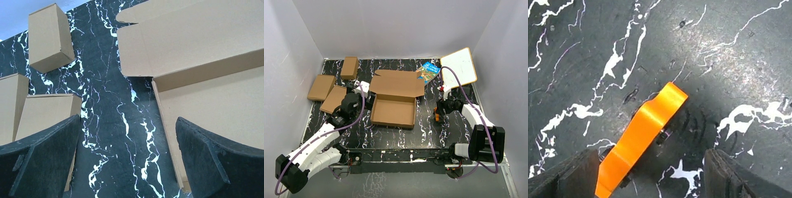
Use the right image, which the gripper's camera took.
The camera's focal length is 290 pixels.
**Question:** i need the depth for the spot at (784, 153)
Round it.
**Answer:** 18cm

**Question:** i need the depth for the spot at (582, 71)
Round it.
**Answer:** 20cm

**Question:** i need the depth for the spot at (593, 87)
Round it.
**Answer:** 20cm

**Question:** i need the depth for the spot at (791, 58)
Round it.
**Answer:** 18cm

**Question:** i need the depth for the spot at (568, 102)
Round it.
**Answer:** 20cm

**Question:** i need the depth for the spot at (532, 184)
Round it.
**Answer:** 9cm

